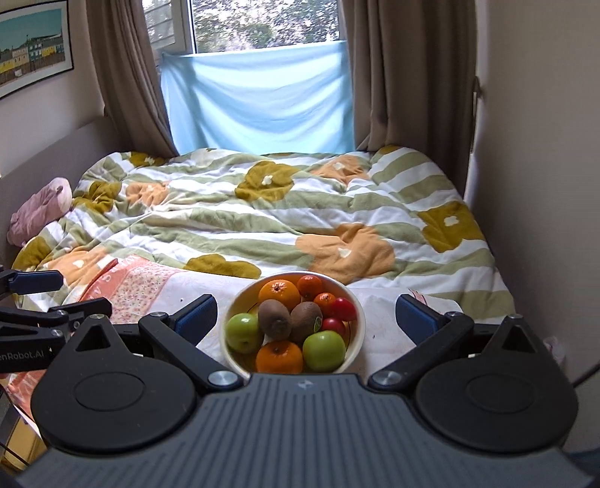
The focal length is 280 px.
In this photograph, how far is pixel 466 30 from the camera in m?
0.851

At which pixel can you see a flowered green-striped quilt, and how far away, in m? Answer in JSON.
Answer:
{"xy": [263, 210], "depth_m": 0.962}

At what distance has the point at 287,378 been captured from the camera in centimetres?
5.8

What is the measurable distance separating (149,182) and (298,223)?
0.814 metres

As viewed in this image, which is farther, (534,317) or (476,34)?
(476,34)

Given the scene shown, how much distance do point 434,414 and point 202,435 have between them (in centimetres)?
4.4

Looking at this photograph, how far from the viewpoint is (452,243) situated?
0.730m

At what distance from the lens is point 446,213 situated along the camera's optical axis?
2.761 feet

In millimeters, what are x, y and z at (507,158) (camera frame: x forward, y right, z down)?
(839, 783, -278)

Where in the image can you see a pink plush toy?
[41, 210]

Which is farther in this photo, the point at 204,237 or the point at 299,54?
the point at 299,54

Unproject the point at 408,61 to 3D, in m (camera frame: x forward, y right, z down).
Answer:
(0.958, 0.441, -0.711)

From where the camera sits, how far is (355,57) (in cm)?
103.0

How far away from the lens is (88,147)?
1.202 meters

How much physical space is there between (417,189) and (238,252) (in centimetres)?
67.6

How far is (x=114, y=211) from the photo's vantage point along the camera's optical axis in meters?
1.024

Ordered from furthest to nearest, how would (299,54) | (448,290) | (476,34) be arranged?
1. (299,54)
2. (476,34)
3. (448,290)

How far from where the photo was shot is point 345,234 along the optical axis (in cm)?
83.6

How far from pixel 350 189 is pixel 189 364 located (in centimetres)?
99.0
